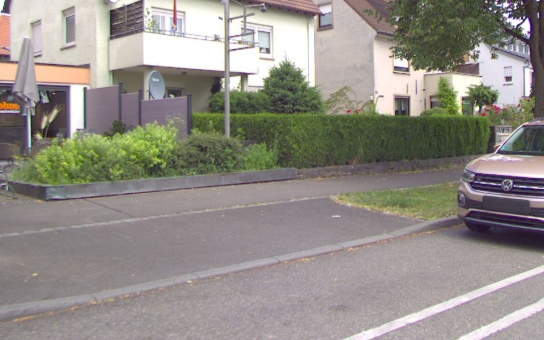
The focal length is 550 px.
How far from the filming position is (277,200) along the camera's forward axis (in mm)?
9205

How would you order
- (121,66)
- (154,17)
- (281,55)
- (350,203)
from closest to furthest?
(350,203)
(121,66)
(154,17)
(281,55)

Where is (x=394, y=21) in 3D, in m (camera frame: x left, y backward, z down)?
(-2.90, -12.68, -3.39)

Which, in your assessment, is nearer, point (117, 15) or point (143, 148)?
point (143, 148)

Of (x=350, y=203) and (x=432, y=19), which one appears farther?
(x=432, y=19)

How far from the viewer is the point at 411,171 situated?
1453 centimetres

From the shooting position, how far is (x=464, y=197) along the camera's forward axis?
7.11 metres

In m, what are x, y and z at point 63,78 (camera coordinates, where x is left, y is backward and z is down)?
(7.32, -19.29, -3.10)

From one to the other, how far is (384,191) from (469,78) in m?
28.1

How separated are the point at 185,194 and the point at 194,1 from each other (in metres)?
14.3

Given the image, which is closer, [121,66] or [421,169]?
[421,169]

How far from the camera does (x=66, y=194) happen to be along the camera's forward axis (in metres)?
9.20

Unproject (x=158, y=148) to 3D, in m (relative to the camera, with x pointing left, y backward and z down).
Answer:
(2.17, -10.54, -0.41)

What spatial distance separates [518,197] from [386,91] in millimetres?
26779

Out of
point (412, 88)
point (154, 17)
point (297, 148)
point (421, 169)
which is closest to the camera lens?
point (297, 148)

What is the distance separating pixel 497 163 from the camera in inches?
280

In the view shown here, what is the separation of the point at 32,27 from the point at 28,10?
2.53ft

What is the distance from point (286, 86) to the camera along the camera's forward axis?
790 inches

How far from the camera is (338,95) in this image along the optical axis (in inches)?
1337

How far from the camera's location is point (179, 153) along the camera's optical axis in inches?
430

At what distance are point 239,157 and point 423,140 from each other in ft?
21.0

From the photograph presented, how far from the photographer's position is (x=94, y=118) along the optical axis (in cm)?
1938

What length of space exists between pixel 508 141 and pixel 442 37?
15.9ft
